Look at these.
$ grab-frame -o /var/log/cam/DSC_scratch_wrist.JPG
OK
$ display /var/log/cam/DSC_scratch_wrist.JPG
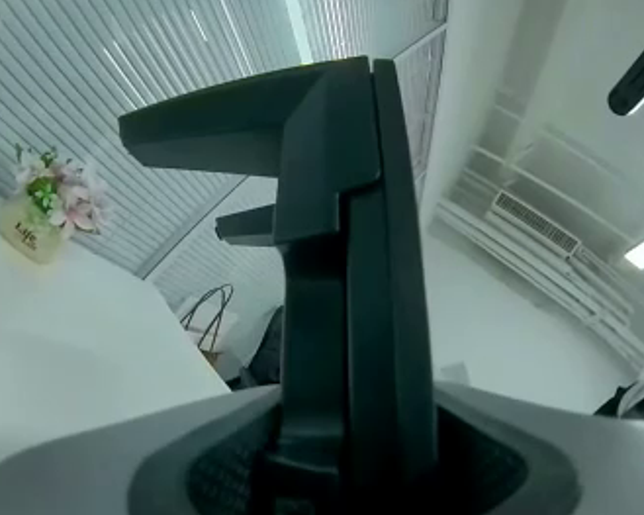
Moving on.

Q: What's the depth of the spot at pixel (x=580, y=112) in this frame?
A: 1.56 m
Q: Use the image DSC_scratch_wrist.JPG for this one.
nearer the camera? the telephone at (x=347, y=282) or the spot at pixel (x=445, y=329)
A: The telephone at (x=347, y=282)
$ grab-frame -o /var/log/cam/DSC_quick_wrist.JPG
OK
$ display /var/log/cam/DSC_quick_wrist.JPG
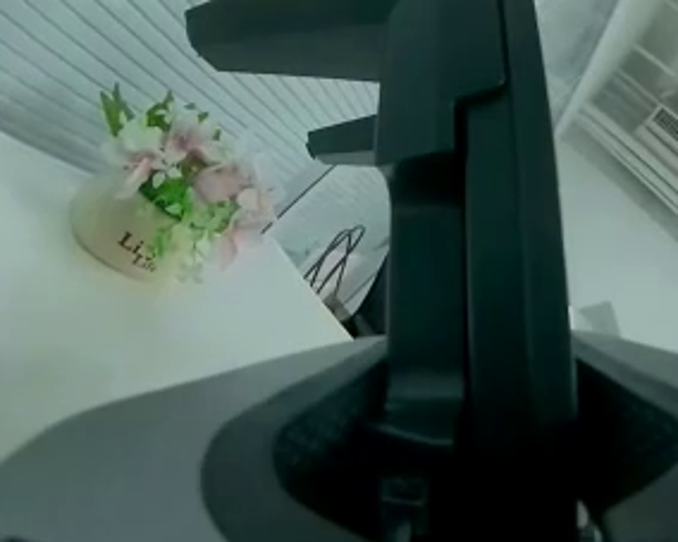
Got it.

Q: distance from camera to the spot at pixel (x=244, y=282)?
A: 0.62 m
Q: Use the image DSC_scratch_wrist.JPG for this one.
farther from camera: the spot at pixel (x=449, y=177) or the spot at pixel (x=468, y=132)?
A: The spot at pixel (x=449, y=177)
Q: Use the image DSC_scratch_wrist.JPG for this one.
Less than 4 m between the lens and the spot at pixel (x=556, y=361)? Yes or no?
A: Yes
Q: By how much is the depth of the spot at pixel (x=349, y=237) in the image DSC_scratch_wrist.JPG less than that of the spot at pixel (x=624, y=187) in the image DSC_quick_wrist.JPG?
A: 2.24 m
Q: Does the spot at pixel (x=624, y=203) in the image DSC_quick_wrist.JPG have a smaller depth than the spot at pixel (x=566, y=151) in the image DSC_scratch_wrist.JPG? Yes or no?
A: No
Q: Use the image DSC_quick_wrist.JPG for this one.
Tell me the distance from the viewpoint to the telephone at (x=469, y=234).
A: 0.08 m
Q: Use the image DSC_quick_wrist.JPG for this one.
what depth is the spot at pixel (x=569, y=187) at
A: 2.47 m
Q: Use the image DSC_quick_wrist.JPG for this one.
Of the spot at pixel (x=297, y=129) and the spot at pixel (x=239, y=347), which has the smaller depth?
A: The spot at pixel (x=239, y=347)
